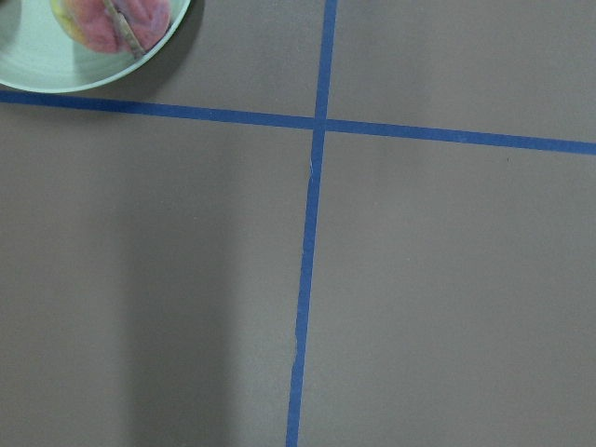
Can you tell how far the point at (562, 139) is from the camera? No need to be exact. Reply in plain English.
The depth is 380 millimeters.

The point at (213, 402) — depth? No need to be exact. Reply in plain English.
379 millimeters from the camera.

From this vantage point, how far off is the point at (517, 213)? No need to be exact. Reply in plain English.
Close to 381 millimeters.

How far is the point at (517, 213) located from the point at (349, 109)? No need to be exact. Reply in plain English.
Looks like 175 millimeters.

Does the point at (518, 206) lie beyond 860 millimeters of the camera? (yes/no)
no

How far away from the viewer does the point at (228, 150) sit? No need to be exact. Reply in plain English.
371 millimeters, roughly.

